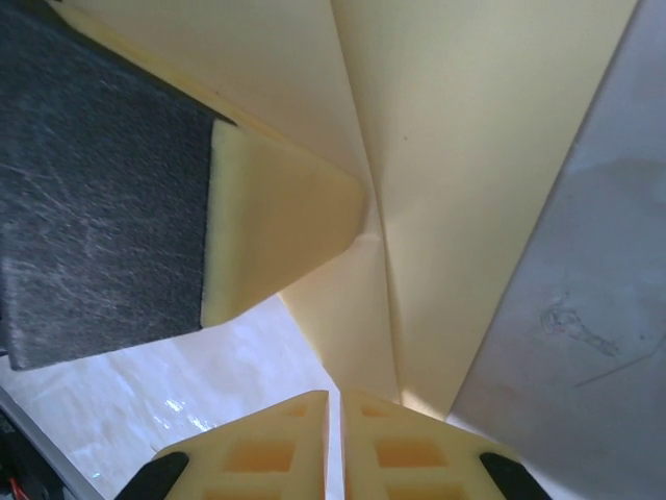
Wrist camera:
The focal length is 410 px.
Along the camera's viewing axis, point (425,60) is 78 millimetres out.
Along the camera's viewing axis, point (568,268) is 73 millimetres out.
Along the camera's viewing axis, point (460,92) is 76 millimetres out.
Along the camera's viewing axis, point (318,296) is 109 millimetres out.
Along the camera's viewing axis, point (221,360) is 143 millimetres out.
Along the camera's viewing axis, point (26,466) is 310 millimetres out.
